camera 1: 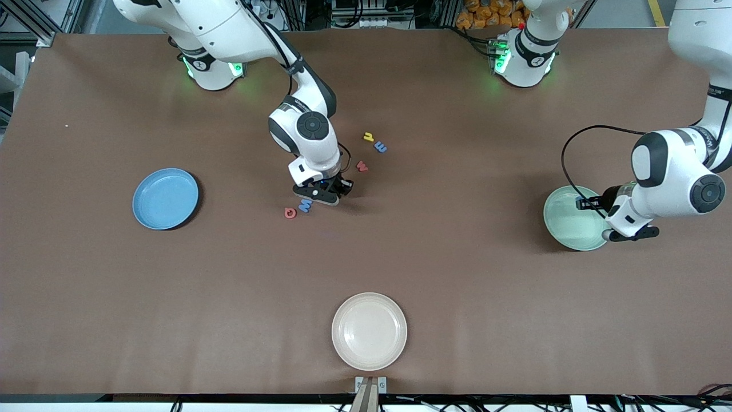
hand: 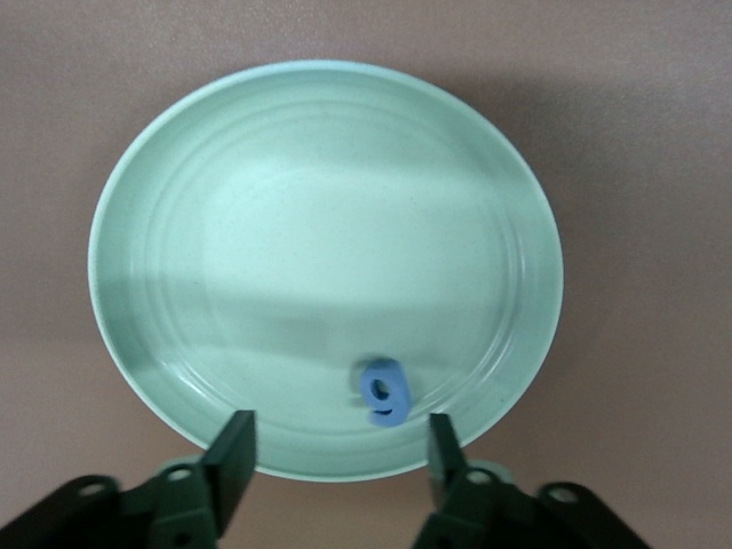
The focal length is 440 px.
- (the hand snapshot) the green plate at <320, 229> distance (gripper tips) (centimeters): 9.0
